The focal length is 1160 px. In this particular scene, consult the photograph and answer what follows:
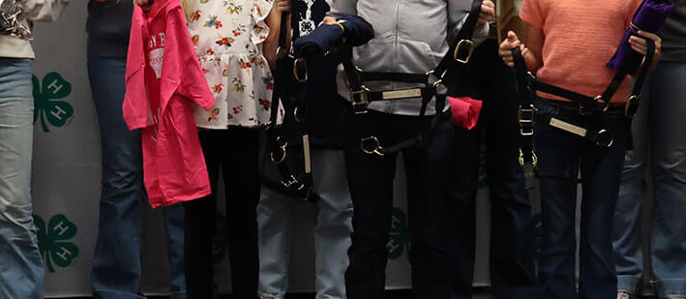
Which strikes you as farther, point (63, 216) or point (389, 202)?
point (63, 216)

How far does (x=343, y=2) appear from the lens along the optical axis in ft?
10.7

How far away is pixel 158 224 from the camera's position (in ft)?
14.8

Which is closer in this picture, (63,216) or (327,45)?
(327,45)

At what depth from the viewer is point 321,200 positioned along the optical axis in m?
4.12

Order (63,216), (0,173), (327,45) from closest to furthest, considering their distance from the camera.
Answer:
(327,45) → (0,173) → (63,216)

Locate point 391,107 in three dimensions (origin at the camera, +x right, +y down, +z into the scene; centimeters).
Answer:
(13, -11, 319)

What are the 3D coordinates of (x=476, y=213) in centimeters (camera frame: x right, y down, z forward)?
(51, 24, 440)

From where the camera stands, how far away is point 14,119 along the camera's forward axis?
381cm

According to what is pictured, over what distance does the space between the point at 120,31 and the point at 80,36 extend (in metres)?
0.41

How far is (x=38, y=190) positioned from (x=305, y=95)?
5.55ft

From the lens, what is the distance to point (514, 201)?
13.2 feet

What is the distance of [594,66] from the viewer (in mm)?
3132

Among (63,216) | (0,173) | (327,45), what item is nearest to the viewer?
(327,45)

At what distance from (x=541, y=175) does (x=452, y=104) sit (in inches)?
13.5

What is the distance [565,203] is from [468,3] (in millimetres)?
627

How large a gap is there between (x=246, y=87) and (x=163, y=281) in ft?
4.89

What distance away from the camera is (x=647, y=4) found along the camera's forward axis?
3.02m

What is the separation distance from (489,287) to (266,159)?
1.06 meters

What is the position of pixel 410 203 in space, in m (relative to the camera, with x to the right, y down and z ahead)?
(0.20, 0.16, 3.36)

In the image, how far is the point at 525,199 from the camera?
4.05 m

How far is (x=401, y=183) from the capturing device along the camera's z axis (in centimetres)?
445

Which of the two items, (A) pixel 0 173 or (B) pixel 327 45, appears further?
(A) pixel 0 173
